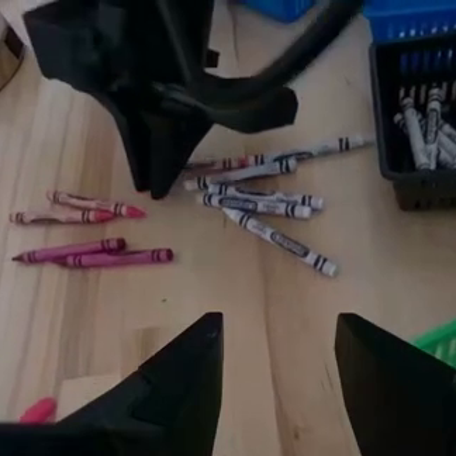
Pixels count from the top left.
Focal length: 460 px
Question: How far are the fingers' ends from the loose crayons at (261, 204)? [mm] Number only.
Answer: 205

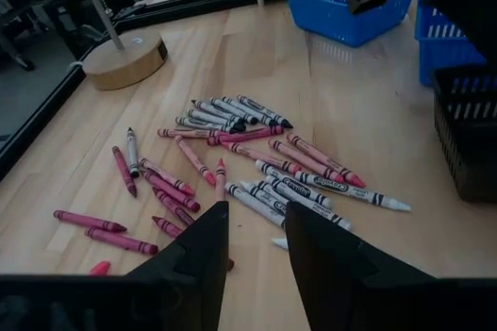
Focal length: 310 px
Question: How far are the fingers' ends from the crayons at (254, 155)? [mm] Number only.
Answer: 196

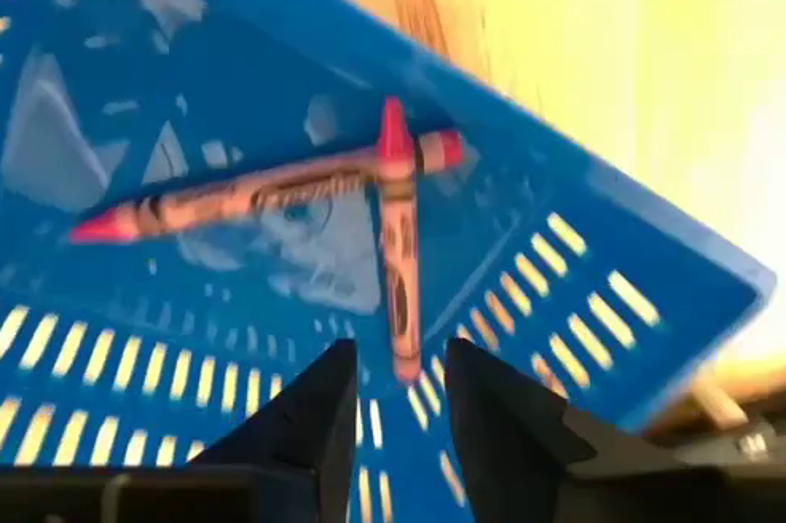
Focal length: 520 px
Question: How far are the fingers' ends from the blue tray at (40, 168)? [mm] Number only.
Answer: 89

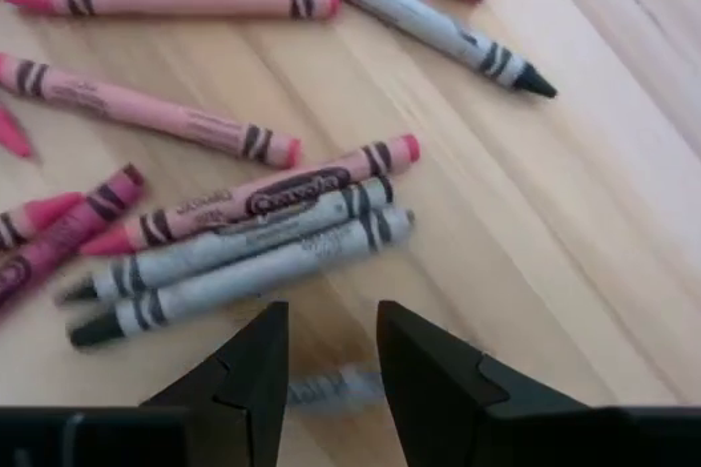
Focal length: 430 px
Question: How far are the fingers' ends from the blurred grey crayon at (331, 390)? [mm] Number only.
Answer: 18

